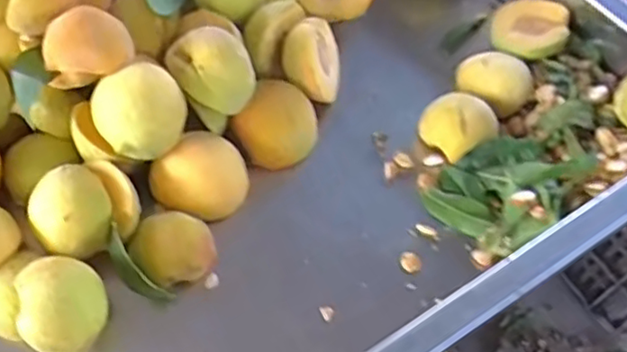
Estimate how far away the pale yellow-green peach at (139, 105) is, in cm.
42.4
